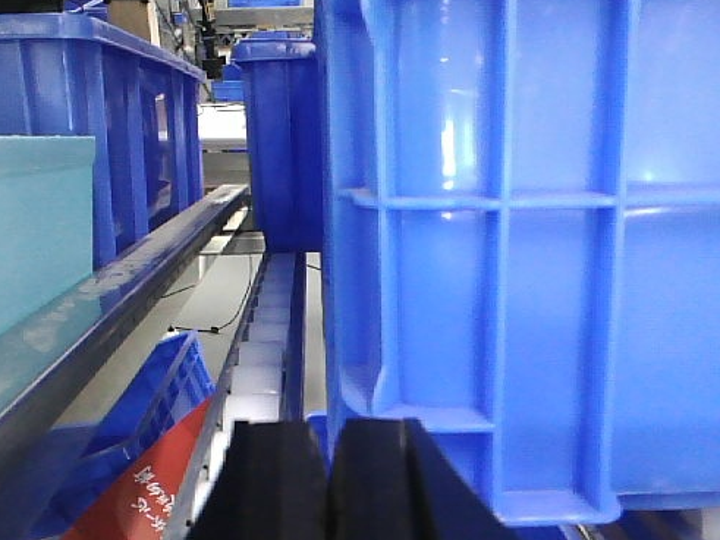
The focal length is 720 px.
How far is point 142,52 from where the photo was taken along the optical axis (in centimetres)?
54.2

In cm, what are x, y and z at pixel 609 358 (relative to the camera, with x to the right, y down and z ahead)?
(6.8, 2.4, 20.3)

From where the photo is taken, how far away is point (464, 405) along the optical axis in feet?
0.703

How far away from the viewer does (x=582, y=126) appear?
0.637ft

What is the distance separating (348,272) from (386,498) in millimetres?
145

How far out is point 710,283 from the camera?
0.206m

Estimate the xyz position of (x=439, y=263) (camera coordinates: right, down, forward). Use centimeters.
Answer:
(2.2, -0.2, 20.3)

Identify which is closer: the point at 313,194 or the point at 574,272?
the point at 574,272

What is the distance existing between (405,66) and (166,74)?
1.690 ft

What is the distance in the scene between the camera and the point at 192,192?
2.601 ft

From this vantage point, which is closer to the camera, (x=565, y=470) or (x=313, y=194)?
(x=565, y=470)

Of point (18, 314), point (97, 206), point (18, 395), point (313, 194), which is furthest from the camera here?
point (313, 194)

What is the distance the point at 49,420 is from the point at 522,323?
197 mm

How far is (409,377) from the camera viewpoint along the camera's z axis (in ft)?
0.702

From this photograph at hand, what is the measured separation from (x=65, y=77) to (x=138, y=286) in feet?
0.453

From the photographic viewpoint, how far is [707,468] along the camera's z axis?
22.4cm

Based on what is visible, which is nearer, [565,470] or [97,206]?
[565,470]

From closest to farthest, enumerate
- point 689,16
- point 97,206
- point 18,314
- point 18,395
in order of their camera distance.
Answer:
point 689,16 → point 18,395 → point 18,314 → point 97,206

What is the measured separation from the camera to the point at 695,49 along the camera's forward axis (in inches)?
7.53

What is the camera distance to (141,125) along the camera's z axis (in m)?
0.566

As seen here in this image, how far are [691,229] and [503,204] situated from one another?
53 millimetres

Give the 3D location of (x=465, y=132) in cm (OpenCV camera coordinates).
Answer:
(2.8, -3.6, 19.3)

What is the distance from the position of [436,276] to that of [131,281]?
0.903 feet
